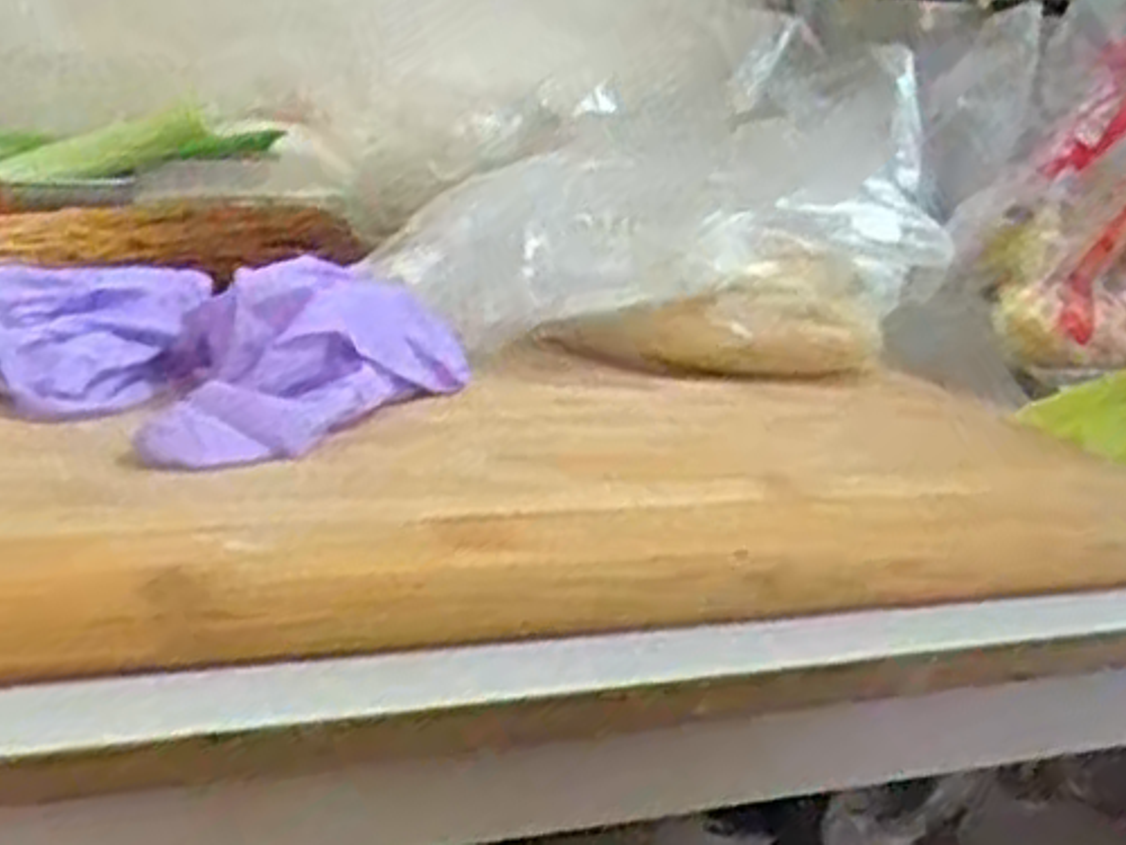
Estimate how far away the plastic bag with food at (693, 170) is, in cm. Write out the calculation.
Endpoints: (364, 262), (930, 206)
Physical size ≈ 21.8 cm
Apparent size = √((930 - 364)² + (262 - 206)²) = 569 px
Focal length ≈ 1440 px
Depth = focal length · physical size / apparent size = 1440 · 21.8 / 569 = 55.2 cm
